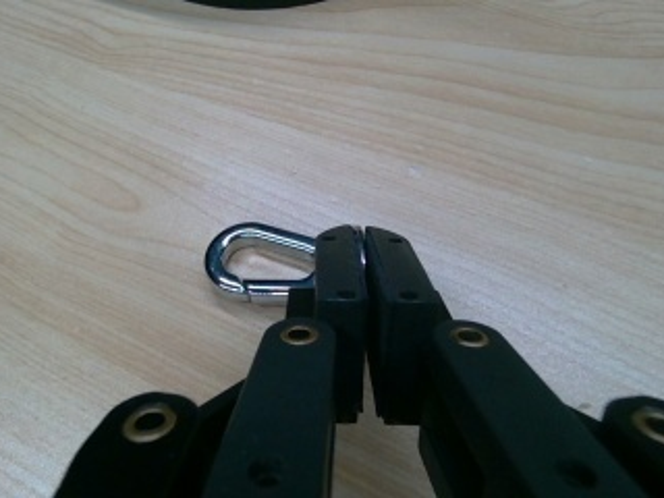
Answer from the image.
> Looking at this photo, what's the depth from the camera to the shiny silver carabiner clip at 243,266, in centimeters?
12.8
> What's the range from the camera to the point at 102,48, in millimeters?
175
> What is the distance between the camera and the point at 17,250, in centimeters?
13.2
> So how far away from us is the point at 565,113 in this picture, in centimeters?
15.3
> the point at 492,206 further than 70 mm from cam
Yes
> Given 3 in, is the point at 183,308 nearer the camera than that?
No
